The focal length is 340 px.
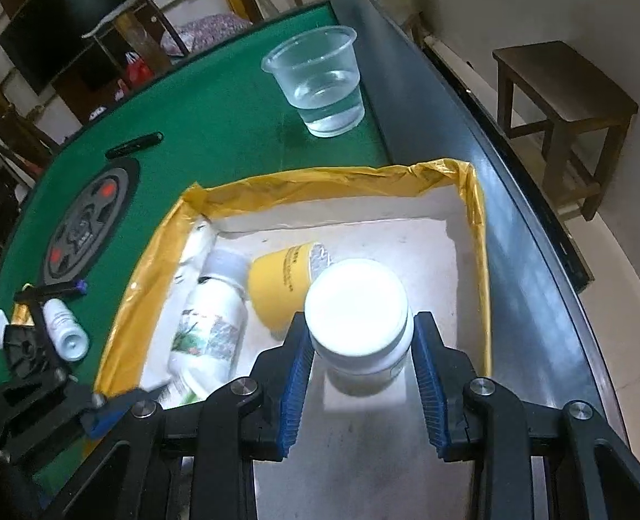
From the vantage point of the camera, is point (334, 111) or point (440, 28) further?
point (440, 28)

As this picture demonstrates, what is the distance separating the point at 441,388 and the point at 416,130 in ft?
0.680

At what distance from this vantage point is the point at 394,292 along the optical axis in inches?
3.83

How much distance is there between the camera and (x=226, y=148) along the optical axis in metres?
0.325

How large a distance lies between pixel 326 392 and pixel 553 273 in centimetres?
13.1

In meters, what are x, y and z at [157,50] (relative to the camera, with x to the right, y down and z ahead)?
(-0.783, -0.936, 1.221)

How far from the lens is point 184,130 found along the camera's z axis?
0.392 metres

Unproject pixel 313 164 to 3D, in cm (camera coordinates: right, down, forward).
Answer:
(-0.6, -7.5, 26.3)

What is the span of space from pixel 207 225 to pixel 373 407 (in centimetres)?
16.8

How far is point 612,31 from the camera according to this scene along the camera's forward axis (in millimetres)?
436

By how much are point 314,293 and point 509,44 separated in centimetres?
135.0

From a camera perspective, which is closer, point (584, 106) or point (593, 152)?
point (584, 106)

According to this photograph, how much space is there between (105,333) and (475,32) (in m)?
1.611

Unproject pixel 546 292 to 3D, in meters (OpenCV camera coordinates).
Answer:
(0.114, 0.018, 0.145)

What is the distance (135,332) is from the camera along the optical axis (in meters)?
0.186

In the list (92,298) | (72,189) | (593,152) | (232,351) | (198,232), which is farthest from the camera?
(593,152)

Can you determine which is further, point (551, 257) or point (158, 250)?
point (158, 250)

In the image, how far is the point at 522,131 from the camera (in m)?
0.937

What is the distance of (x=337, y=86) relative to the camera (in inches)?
9.19

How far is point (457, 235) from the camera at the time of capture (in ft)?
0.551

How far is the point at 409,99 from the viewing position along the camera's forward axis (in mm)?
257

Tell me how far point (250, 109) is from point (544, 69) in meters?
0.751

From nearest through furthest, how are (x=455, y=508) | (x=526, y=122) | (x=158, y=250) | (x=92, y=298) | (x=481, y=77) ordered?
1. (x=455, y=508)
2. (x=158, y=250)
3. (x=92, y=298)
4. (x=526, y=122)
5. (x=481, y=77)
